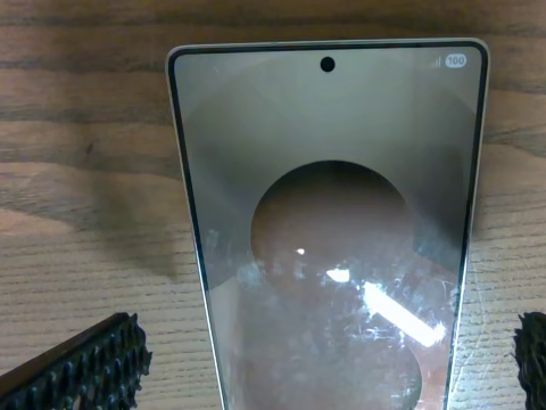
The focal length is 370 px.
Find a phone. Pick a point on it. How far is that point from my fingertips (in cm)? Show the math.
Where the fingertips would meet: at (324, 336), depth ≈ 9.5 cm
Phone: at (329, 126), depth ≈ 9.1 cm
Ahead = object depth − fingertip depth = 9.1 − 9.5 = -0.4 cm
Right of the fingertips ≈ 0.1 cm
Down from the fingertips ≈ -5.3 cm
Straight-line distance = √(ahead² + right² + down²) = √((-0.4)² + 0.1² + (-5.3)²) = 5.3 cm
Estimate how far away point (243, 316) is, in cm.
11.1
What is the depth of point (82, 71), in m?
0.093
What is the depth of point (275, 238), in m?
0.102
